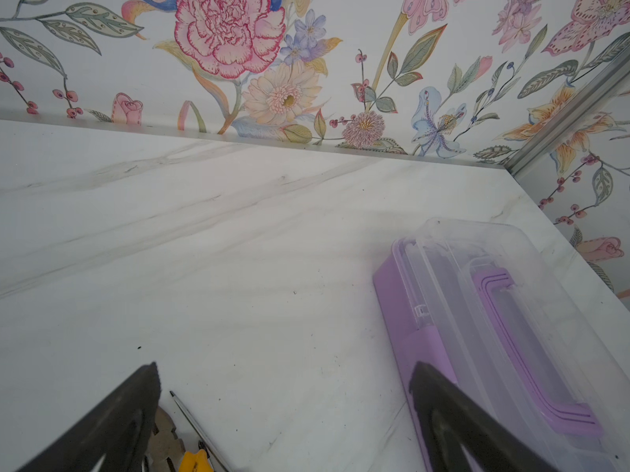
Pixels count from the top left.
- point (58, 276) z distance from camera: 260mm
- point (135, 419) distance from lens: 77mm
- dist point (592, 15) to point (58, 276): 892mm
